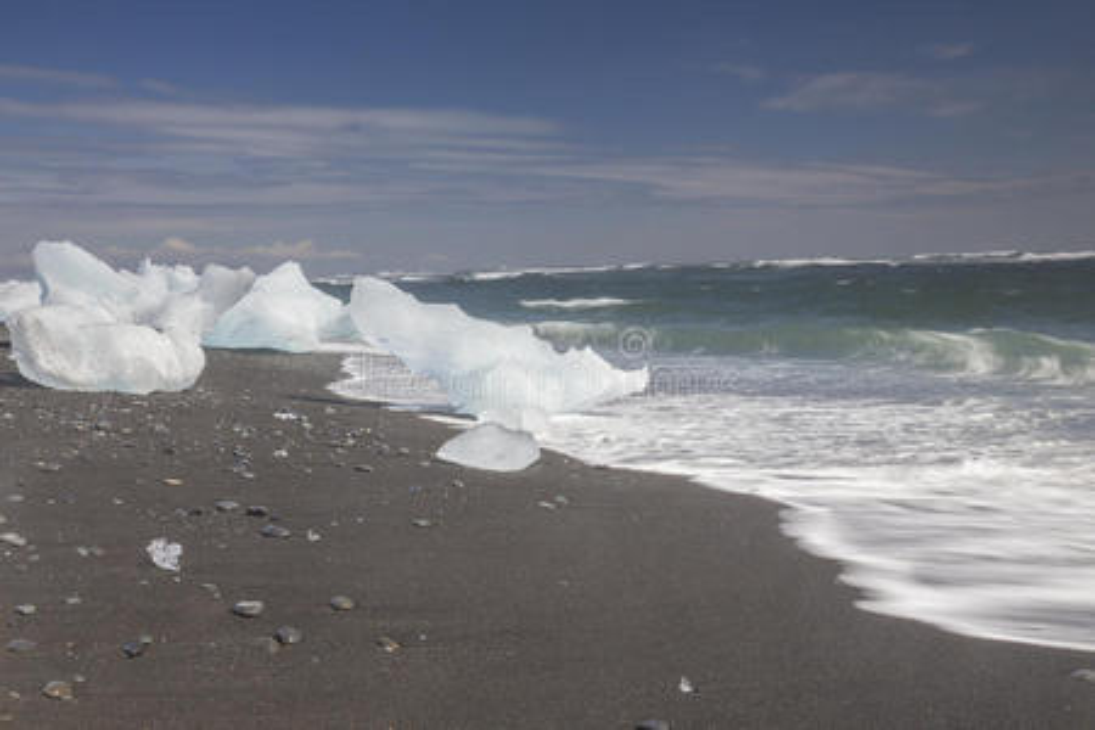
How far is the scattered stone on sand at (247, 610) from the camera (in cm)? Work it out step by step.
Edge pixels: (231, 609), (264, 609)
True span ≈ 9.7 cm
Span in pixels = 264 - 231 = 33 px
Focal length ≈ 1000 px
Distance = focal length · true span / span in pixels = 1000 · 9.7 / 33 = 293.9 cm
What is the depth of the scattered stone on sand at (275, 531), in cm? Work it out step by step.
Edge pixels: (260, 530), (291, 534)
True span ≈ 11.8 cm
Span in pixels = √((291 - 260)² + (534 - 530)²) = 31 px
Distance = focal length · true span / span in pixels = 1000 · 11.8 / 31 = 380.6 cm
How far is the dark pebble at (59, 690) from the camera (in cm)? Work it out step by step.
Edge pixels: (41, 688), (73, 692)
True span ≈ 7.2 cm
Span in pixels = √((73 - 41)² + (692 - 688)²) = 32 px
Distance = focal length · true span / span in pixels = 1000 · 7.2 / 32 = 225.0 cm
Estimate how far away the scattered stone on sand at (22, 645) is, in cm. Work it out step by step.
Edge pixels: (4, 645), (36, 645)
True span ≈ 7.7 cm
Span in pixels = 36 - 4 = 32 px
Distance = focal length · true span / span in pixels = 1000 · 7.7 / 32 = 240.6 cm
